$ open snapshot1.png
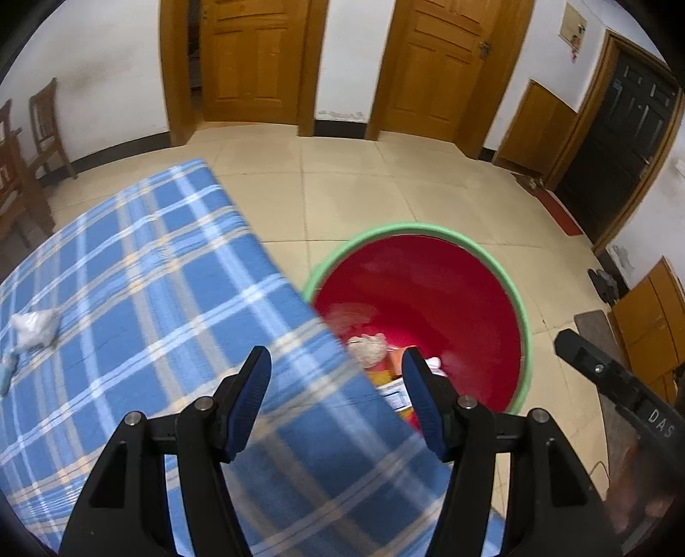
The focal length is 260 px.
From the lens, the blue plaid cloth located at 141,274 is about 7.2 inches away.
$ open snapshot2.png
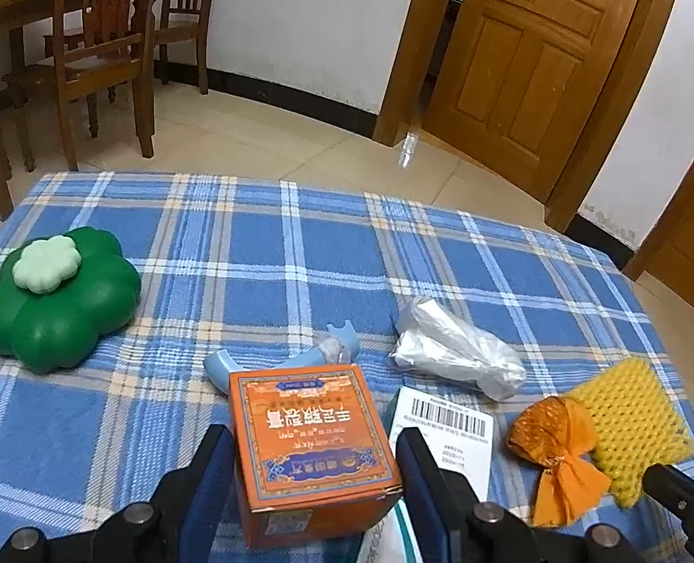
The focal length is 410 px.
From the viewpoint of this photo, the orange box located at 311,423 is 4.4 inches away.
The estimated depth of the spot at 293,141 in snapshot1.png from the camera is 57.9 inches.
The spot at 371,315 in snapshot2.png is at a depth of 9.2 inches.
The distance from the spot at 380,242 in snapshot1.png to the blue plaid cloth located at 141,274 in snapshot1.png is 9.6 inches.
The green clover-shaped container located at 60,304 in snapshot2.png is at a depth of 6.2 inches.
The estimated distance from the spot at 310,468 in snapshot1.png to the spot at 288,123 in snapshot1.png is 78.0 inches.
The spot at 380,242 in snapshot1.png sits 11.4 inches from the camera.
